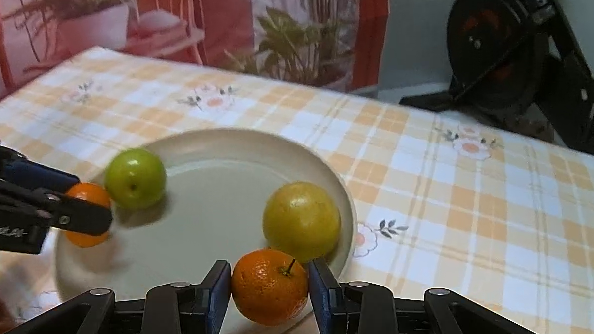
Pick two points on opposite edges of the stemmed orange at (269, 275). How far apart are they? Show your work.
Physical size ≈ 3.1 cm
Opposite edges: (269, 248), (269, 325)
Apparent size = 325 - 248 = 77 px
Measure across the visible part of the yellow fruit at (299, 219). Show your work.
Physical size ≈ 4.8 cm
Opposite edges: (266, 202), (340, 240)
Apparent size = √((340 - 266)² + (240 - 202)²) = 83 px
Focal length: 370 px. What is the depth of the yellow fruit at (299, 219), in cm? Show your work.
Distance = focal length × physical size / apparent size = 370 × 4.8 / 83 = 21.4 cm
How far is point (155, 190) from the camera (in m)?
0.25
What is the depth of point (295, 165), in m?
0.27
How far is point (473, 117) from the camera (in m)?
1.22
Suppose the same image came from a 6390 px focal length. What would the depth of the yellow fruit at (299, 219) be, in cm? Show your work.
Distance = focal length × physical size / apparent size = 6390 × 4.8 / 83 = 369.5 cm
